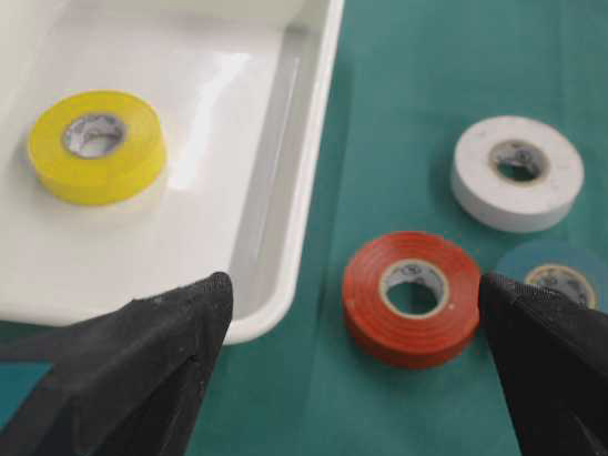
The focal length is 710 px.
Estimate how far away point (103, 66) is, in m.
0.467
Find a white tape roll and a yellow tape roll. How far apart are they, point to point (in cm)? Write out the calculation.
White tape roll: at (530, 204), depth ≈ 40.0 cm
Yellow tape roll: at (97, 144), depth ≈ 42.4 cm
Offset in the image plane ≈ 25.7 cm
Depth offset = 42.4 - 40.0 = 2.4 cm
Straight-line distance = √(offset in the image plane² + depth offset²) = √(25.7² + 2.4²) = 25.8 cm
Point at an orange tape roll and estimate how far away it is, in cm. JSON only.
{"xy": [407, 341], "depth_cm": 34.6}
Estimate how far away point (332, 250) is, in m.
0.397
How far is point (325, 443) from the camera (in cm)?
33.6
